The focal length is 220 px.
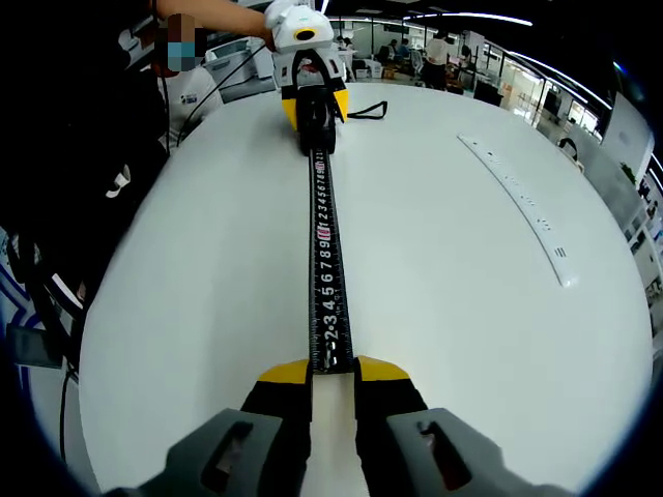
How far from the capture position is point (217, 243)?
0.18 metres

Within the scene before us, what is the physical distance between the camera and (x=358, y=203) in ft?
0.66

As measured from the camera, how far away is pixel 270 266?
166 millimetres

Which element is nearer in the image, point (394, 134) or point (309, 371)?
point (309, 371)

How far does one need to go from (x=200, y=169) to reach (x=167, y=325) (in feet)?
0.78

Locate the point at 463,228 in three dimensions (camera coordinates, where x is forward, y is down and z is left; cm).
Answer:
(18.0, -2.5, -12.1)

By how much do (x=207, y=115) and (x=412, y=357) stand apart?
750mm

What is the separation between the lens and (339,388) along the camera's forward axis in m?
0.11

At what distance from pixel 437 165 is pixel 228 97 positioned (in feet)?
4.08

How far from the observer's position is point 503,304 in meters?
0.14

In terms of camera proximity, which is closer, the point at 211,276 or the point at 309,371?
the point at 309,371

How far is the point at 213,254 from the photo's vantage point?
175 mm

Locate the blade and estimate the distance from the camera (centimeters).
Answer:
(324, 247), 16.0 centimeters

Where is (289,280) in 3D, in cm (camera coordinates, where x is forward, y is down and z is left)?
(15.8, 1.9, 3.4)

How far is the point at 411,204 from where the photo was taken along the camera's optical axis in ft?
0.65

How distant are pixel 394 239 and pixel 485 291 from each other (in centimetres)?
8.9

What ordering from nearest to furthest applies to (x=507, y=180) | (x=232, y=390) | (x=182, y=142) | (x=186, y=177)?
(x=232, y=390) < (x=507, y=180) < (x=186, y=177) < (x=182, y=142)

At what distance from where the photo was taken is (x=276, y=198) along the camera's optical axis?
211mm
